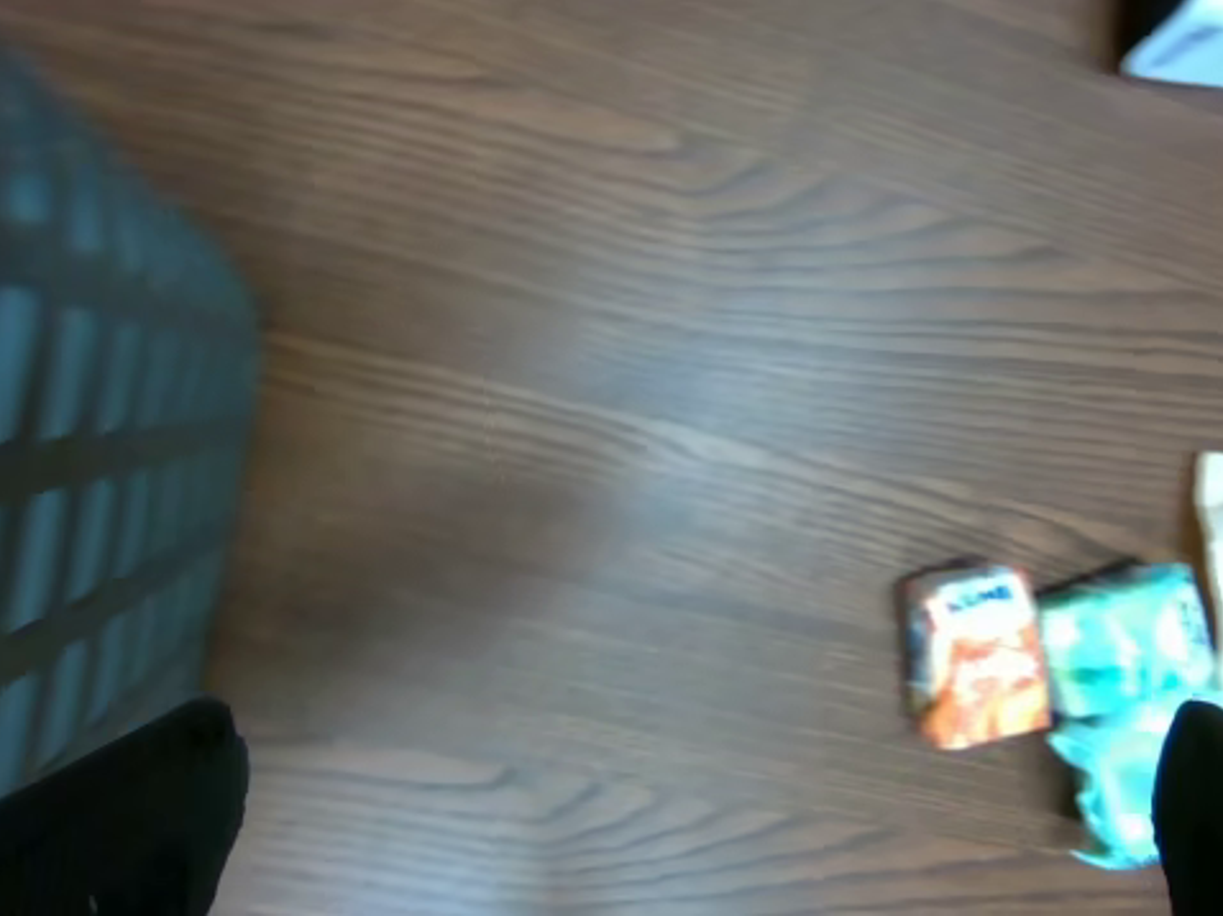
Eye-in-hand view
Q1. Is the x-value of the orange packet seen at <981, 702> larger than that of the white barcode scanner in the image?
1: no
2: yes
A1. 1

Q2. If the orange packet seen at <981, 702> is struck on the side facing toward the white barcode scanner, which way does it get knocked from the camera's view, left or right?
1: left
2: right
A2. 1

Q3. Trimming the image upward from its lower edge, which of the orange packet seen at <981, 702> or the white barcode scanner is the first to be trimmed off?
1: the white barcode scanner
2: the orange packet
A3. 2

